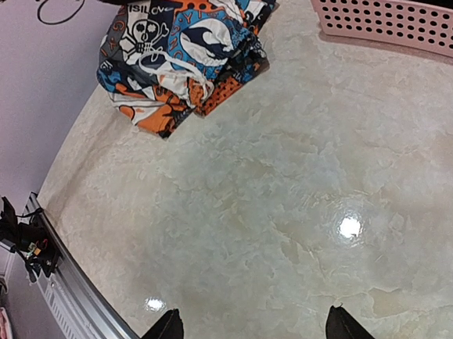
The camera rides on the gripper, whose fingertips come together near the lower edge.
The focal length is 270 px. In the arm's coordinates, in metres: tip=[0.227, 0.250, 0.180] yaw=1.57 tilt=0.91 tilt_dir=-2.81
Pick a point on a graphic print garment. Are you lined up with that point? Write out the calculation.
Graphic print garment: at (176, 58)
Going straight down, the gripper lands at: (323, 303)
Error right in the picture: about -0.154 m
Error up in the picture: about 0.333 m
Picture right, in the arm's axes = (cos(yaw), sin(yaw)) = (cos(1.57), sin(1.57)) = (0.001, 1.000)
Picture up, in the arm's axes = (-sin(yaw), cos(yaw)) = (-1.000, 0.001)
Move = error right * picture right + error up * picture up = -0.154 * (0.001, 1.000) + 0.333 * (-1.000, 0.001) = (-0.333, -0.154) m
New position = tip + move = (0.227, 0.250) + (-0.333, -0.154) = (-0.106, 0.096) m
Length of the move = sqrt((-0.333)^2 + (-0.154)^2) = 0.367 m
Lined up (within 0.02 m)? 0.367 >= 0.02, so no
